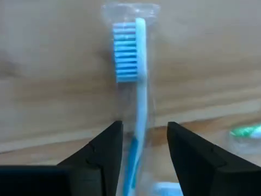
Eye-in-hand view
(1) Please report the distance between the lens and the blue toothbrush at column 140, row 81. Reply in plain English.
Solution: The depth is 10.1 centimetres.
(2) What's the camera depth reading for the spot at column 199, row 136? Reply in plain English.
Solution: 8.0 centimetres from the camera.
(3) distance from camera to the spot at column 83, row 160? Reply in plain English.
Solution: About 5.9 centimetres from the camera.
(4) Range to the spot at column 197, row 31? Reply in plain English.
Solution: Roughly 10.0 centimetres from the viewpoint.
(5) Tell me how far into the scene the spot at column 7, row 83 sits, measured from the camera. Reply in plain English.
Solution: Maybe 9.1 centimetres.
